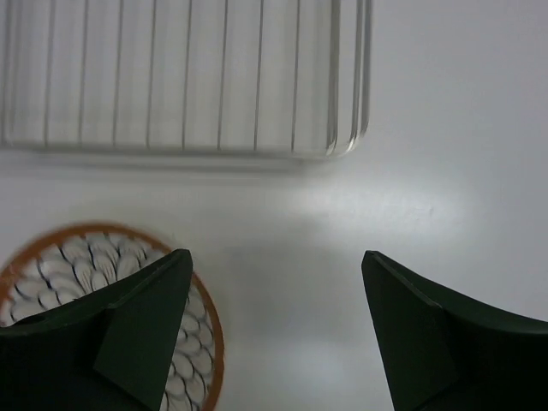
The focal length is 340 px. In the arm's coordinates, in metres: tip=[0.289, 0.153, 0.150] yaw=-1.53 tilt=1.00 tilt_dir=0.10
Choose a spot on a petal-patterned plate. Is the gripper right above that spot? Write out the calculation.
Petal-patterned plate: at (74, 260)
Going straight down, the gripper lands at: (291, 258)
Gap right in the image ≈ -0.183 m
Gap up in the image ≈ -0.001 m
Image right, in the arm's axes = (cos(yaw), sin(yaw)) = (cos(-1.53), sin(-1.53)) = (0.041, -0.999)
Image up, in the arm's axes = (-sin(yaw), cos(yaw)) = (0.999, 0.041)
Move = gap right × image right + gap up × image up = -0.183 × (0.041, -0.999) + (-0.001) × (0.999, 0.041) = (-0.009, 0.183) m
Target = tip + move = (0.289, 0.153) + (-0.009, 0.183) = (0.280, 0.336) m
Distance to move = √((-0.009)² + 0.183²) = 0.183 m
Lined up (within 0.02 m)? 0.183 ≥ 0.02, so no
